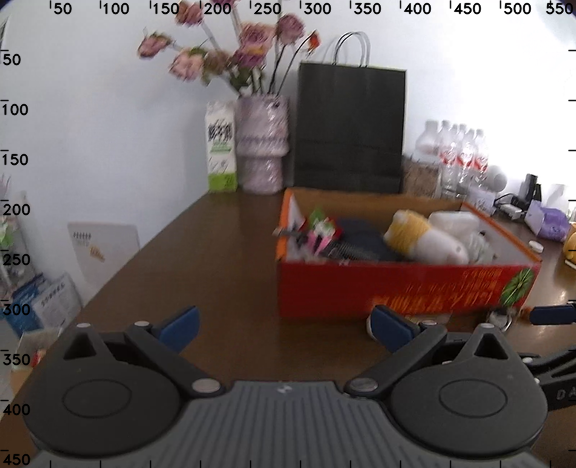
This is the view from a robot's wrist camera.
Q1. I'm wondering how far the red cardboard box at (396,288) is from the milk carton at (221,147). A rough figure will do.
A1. 552 millimetres

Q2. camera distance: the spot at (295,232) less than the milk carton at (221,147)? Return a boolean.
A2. True

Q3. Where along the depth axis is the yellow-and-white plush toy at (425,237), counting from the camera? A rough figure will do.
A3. 309 millimetres

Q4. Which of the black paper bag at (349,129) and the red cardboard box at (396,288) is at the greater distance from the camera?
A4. The black paper bag

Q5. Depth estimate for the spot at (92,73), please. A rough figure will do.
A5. 631 millimetres

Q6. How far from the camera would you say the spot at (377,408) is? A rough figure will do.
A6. 49 millimetres

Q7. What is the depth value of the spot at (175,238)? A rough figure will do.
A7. 433 millimetres

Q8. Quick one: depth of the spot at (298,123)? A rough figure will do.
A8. 579 millimetres

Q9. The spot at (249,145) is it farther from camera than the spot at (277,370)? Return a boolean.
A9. True

